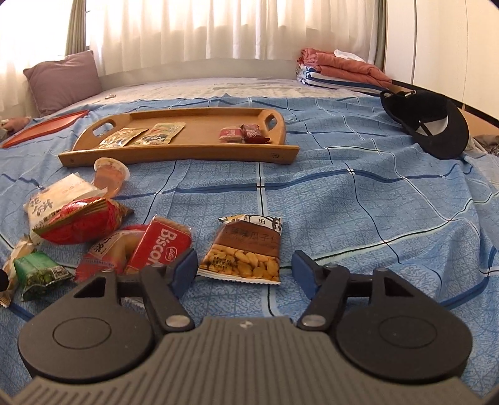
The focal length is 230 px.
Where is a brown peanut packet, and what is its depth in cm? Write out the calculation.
Pixel: (243, 252)
Edge pixels: (211, 246), (279, 250)
Span in the image = sqrt((279 - 211)**2 + (250 - 246)**2) = 68 px
Physical span ~ 4.8 cm
Distance from the camera = focal length * physical span / span in the image = 230 * 4.8 / 68 = 16.2 cm
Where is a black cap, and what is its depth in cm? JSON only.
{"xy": [414, 108], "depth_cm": 48.8}
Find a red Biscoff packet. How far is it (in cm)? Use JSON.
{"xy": [165, 239], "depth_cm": 15.9}
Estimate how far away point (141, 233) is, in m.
0.160
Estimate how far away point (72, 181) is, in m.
0.211
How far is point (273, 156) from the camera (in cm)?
30.2
